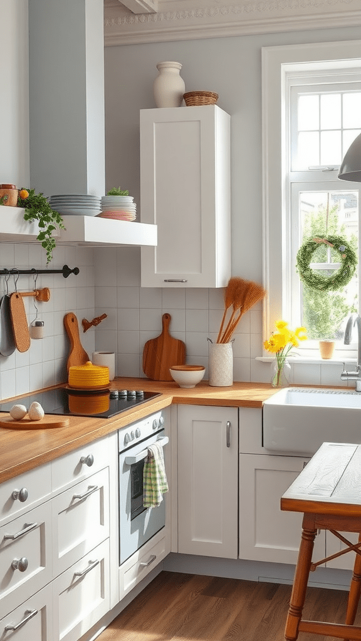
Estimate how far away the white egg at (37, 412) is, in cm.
287.1
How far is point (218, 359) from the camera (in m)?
3.91
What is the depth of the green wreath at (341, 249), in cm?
398.0
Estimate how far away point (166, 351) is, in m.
4.13
